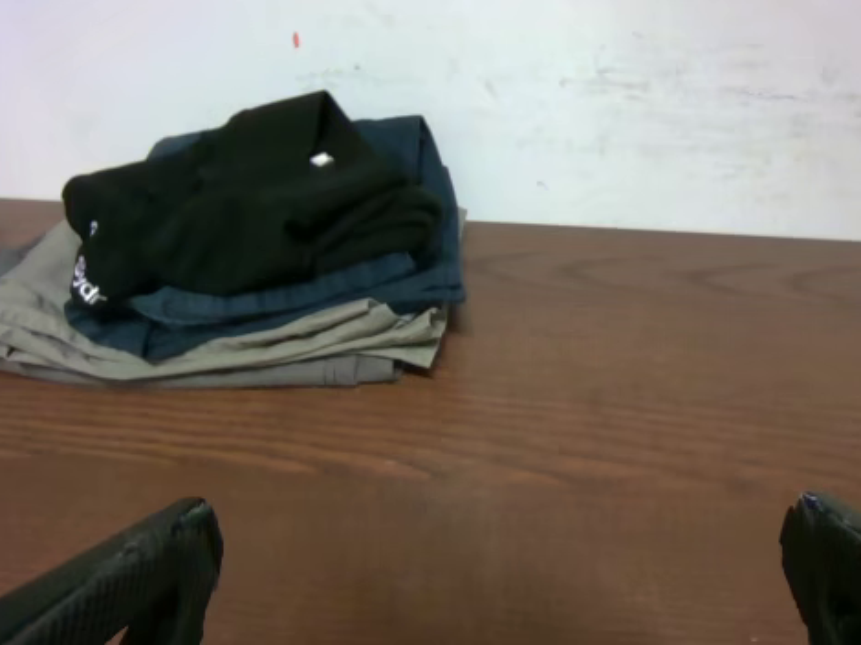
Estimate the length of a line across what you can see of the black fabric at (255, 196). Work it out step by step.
Actual span ≈ 20.1 cm
Edges: (75, 231), (396, 170)
Span in pixels = √((396 − 75)² + (231 − 170)²) = 327 px
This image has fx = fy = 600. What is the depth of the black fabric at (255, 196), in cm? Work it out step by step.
Depth = focal length × actual span ÷ span in pixels = 600 × 20.1 ÷ 327 = 36.9 cm
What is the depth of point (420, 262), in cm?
38.1
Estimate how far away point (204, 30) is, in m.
0.526
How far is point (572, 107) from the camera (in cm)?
55.2
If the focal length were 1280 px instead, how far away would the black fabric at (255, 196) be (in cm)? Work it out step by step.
Depth = focal length × actual span ÷ span in pixels = 1280 × 20.1 ÷ 327 = 78.7 cm
